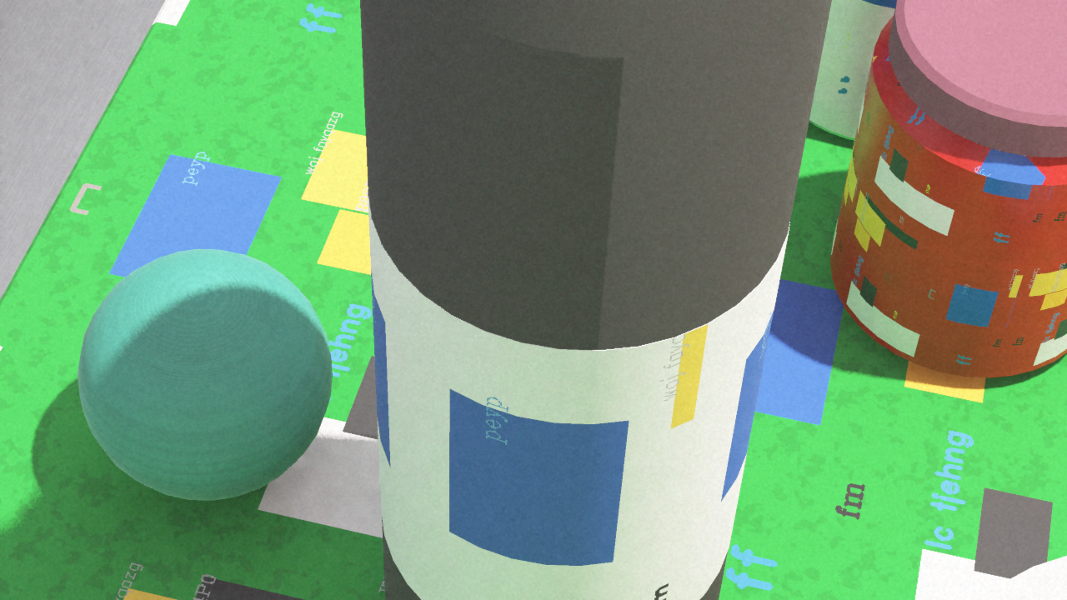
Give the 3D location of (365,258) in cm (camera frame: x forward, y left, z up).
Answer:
(61.7, 5.1, 1.2)

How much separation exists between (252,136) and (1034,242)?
249 millimetres

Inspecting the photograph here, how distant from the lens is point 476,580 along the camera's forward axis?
46.8 centimetres

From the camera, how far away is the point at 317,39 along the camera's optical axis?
2.228 ft

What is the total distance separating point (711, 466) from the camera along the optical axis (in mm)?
447

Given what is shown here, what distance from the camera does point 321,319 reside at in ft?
1.97

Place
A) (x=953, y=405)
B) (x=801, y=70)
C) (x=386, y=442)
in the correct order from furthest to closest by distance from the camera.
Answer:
1. (x=953, y=405)
2. (x=386, y=442)
3. (x=801, y=70)

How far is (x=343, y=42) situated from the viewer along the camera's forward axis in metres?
0.68

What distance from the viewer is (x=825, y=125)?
0.65 meters

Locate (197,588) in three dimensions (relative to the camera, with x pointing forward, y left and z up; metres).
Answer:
(0.540, 0.089, -0.076)

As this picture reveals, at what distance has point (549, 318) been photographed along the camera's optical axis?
39.0cm

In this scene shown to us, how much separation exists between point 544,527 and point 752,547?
4.94 inches

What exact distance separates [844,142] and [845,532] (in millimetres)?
151

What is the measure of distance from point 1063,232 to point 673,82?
0.23m

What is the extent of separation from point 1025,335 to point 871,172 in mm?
65

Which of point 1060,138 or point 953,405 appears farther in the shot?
point 953,405

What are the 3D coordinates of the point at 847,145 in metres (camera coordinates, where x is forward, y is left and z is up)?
(0.655, -0.100, 0.049)

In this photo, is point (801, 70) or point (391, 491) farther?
point (391, 491)

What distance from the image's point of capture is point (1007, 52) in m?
0.53

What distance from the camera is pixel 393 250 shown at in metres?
0.41

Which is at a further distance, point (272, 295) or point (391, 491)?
point (272, 295)

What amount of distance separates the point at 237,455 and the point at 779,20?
226 millimetres

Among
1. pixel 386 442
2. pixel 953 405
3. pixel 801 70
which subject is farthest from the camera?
pixel 953 405
